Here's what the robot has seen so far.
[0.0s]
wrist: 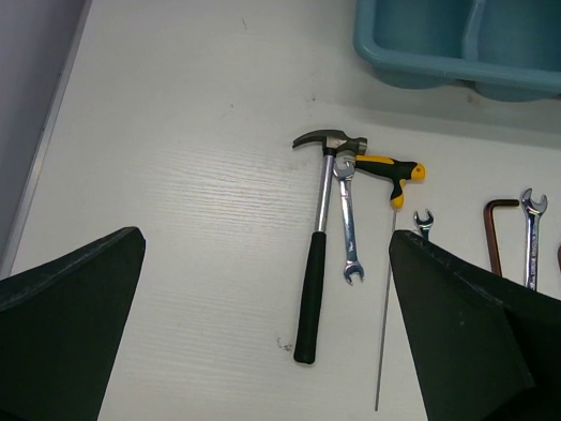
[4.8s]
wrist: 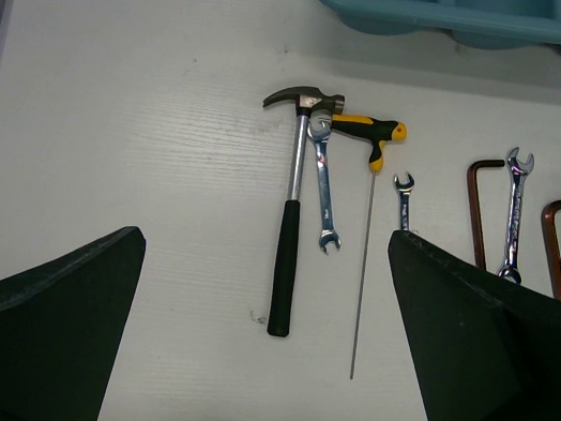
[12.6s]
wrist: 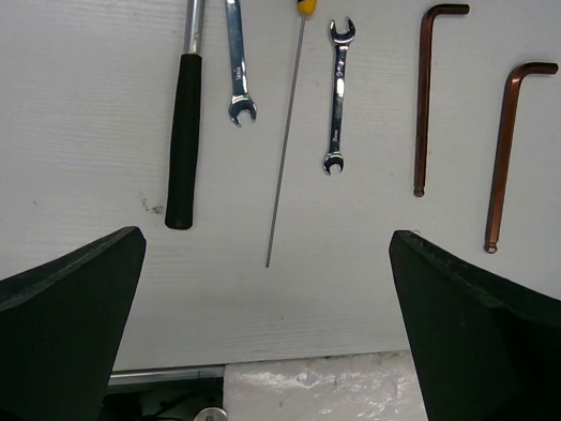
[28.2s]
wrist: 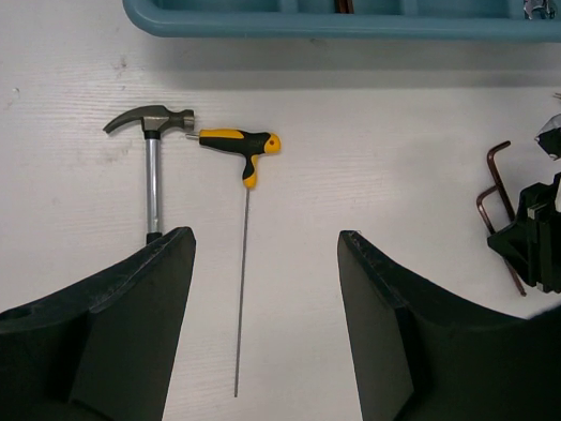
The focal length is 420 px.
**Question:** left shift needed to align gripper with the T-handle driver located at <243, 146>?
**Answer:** yes

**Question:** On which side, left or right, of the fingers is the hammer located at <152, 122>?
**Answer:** left

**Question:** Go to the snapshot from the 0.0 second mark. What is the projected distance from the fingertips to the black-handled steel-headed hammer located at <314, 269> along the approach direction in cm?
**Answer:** 12.3 centimeters

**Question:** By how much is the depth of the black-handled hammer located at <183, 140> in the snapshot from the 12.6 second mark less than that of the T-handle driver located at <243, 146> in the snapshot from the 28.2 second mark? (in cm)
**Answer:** 9.9 centimeters

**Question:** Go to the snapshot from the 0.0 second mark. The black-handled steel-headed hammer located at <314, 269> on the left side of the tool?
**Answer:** no

